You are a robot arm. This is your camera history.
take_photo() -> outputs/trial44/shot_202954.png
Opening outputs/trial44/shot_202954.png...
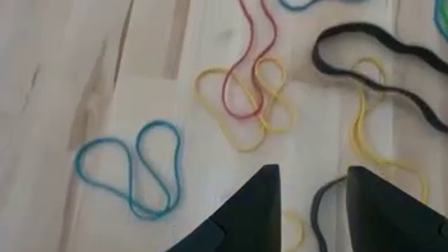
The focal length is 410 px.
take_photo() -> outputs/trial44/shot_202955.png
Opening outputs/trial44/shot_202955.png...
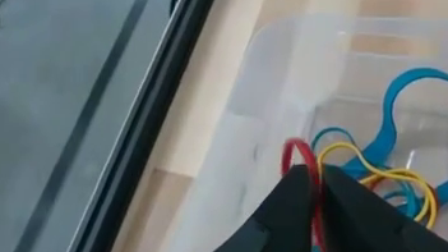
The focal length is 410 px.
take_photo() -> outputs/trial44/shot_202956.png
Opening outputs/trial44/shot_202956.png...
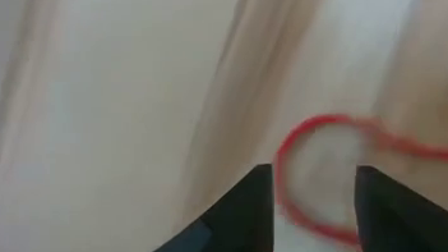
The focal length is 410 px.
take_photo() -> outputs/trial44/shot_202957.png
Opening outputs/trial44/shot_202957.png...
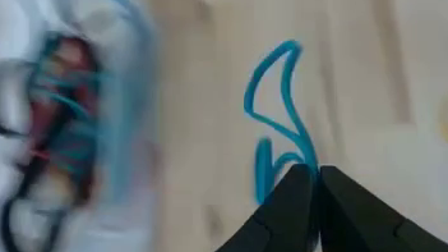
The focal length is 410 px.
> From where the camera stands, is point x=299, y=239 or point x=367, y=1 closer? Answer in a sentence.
Point x=299, y=239 is the nearer one.
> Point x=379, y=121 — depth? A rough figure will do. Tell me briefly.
23 centimetres.
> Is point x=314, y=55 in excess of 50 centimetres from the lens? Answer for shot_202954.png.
nope
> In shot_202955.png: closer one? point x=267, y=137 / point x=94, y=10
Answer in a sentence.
The nearer one is point x=267, y=137.
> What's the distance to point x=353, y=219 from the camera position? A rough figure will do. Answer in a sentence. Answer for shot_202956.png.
That's 12 centimetres.
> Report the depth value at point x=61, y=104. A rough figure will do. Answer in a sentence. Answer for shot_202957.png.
The camera is 28 centimetres from point x=61, y=104.
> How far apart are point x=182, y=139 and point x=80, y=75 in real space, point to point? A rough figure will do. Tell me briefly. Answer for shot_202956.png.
Somewhere around 3 centimetres.
